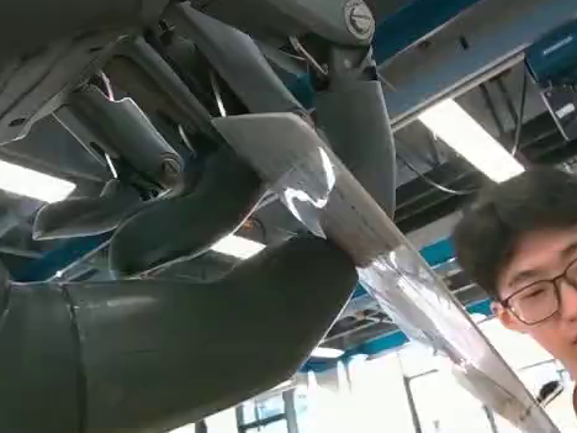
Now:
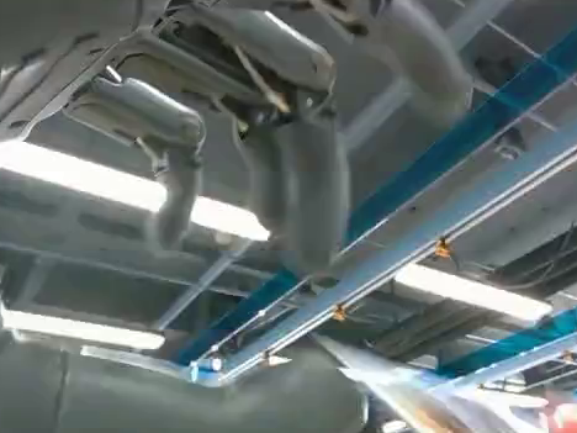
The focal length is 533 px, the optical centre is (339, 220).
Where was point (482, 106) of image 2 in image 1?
hidden
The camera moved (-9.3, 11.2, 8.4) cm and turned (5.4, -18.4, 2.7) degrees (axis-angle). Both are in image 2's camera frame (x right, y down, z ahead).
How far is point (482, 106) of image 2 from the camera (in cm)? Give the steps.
Same point in image 1: hidden, so can't triangulate
Depth by eye ≈ 222.3 cm
